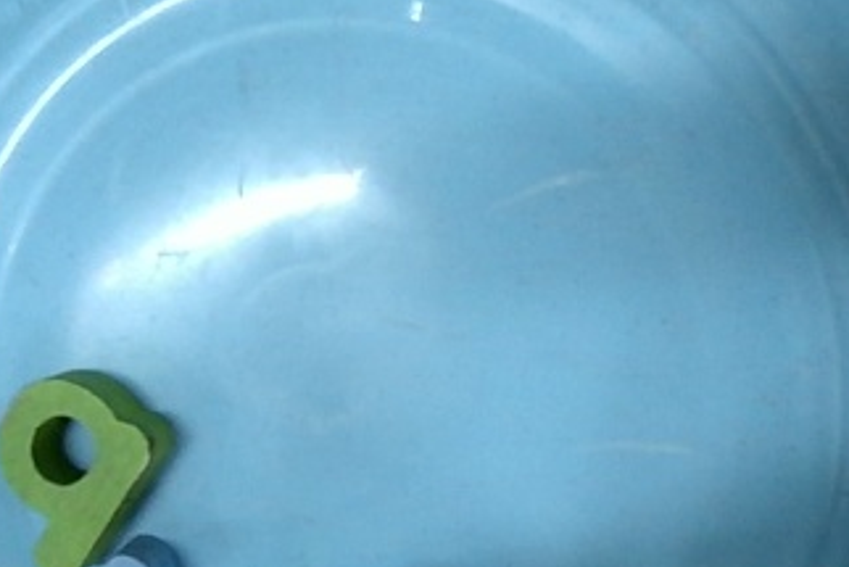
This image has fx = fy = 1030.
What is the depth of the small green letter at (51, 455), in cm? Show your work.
Actual size ~ 2.5 cm
Edges: (3, 419), (127, 512)
Apparent size = sqrt((127 - 3)**2 + (512 - 419)**2) = 155 px
Distance from the camera = focal length * actual size / apparent size = 1030 * 2.5 / 155 = 16.6 cm
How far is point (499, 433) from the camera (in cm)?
16.2
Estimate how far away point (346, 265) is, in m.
0.160
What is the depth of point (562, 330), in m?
0.158
